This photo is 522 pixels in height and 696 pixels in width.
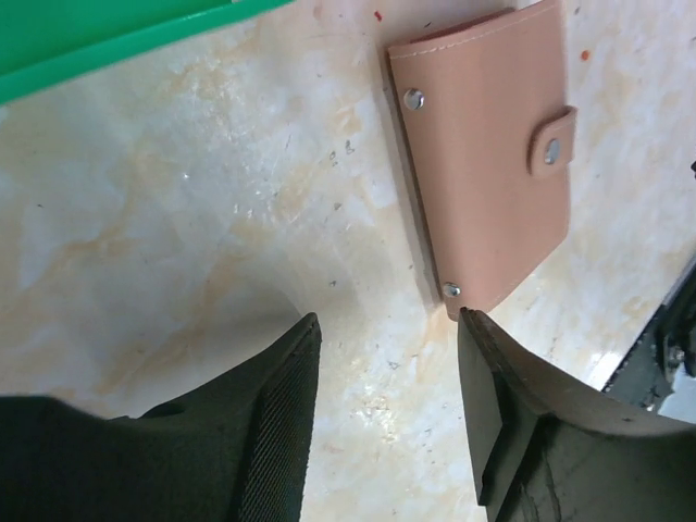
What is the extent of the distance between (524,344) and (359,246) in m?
0.136

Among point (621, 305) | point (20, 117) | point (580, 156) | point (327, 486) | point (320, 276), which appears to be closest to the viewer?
point (20, 117)

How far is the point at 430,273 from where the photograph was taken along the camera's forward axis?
0.619ft

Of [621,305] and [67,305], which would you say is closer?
[67,305]

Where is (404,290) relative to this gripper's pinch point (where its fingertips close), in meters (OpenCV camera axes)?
(0.007, -0.008, 0.033)

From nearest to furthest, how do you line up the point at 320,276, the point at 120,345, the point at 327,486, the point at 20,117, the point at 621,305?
the point at 20,117 < the point at 120,345 < the point at 320,276 < the point at 327,486 < the point at 621,305

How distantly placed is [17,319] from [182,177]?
0.156 ft

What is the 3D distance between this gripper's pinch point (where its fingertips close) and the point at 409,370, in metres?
0.054

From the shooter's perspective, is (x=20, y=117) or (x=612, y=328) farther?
(x=612, y=328)

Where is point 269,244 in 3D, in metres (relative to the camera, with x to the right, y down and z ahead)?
(-0.023, -0.005, 0.142)

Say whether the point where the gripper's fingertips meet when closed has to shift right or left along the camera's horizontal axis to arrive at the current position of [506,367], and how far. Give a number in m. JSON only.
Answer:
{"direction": "right", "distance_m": 0.019}

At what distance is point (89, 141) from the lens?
110mm

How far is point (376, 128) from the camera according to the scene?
0.511ft

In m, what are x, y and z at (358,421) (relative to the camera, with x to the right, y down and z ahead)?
(0.004, 0.062, 0.183)

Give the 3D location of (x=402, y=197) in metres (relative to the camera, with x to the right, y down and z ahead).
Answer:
(0.020, -0.023, 0.170)

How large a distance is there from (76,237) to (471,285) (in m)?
0.131

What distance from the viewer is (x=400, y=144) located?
0.163 meters

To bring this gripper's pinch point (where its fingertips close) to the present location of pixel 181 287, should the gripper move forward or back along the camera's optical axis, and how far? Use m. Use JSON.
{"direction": "back", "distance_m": 0.019}

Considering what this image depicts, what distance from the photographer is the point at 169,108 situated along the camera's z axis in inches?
4.64

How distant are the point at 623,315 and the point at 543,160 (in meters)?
0.206

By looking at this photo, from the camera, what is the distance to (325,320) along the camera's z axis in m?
0.162

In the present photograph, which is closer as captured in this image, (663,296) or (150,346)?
(150,346)

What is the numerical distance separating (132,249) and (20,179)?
26 millimetres

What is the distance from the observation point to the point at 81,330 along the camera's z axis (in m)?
0.118

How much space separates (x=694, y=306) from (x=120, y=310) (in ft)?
1.524

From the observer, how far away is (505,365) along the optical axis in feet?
0.325

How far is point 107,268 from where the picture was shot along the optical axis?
118 millimetres
